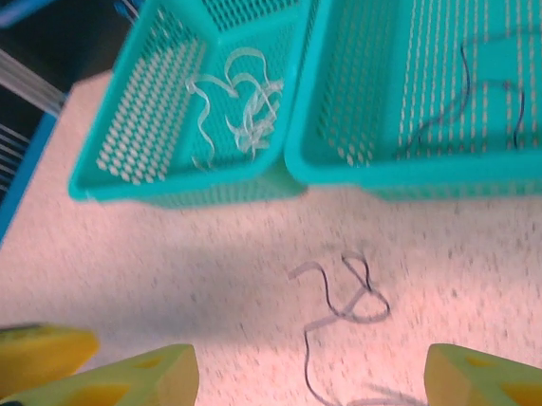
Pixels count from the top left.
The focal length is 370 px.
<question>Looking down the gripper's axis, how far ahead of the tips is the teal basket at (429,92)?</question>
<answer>Estimated 30cm.</answer>
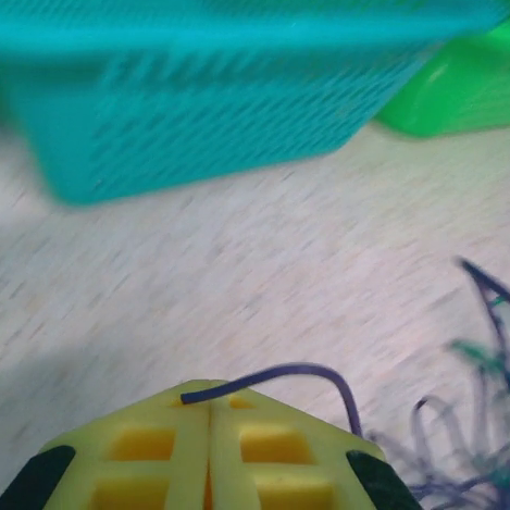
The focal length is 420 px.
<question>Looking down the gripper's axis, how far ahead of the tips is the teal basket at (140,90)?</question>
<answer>Estimated 9cm.</answer>
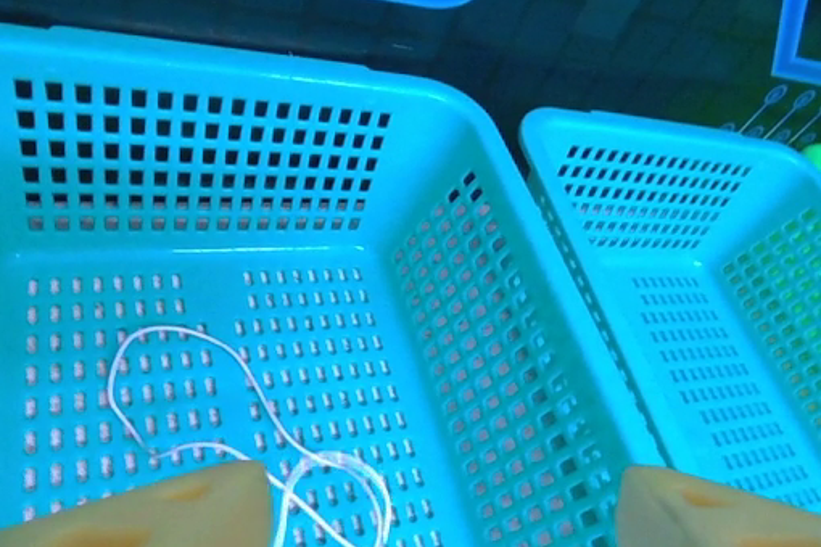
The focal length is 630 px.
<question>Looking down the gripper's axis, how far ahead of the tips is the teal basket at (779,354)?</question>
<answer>Estimated 31cm.</answer>
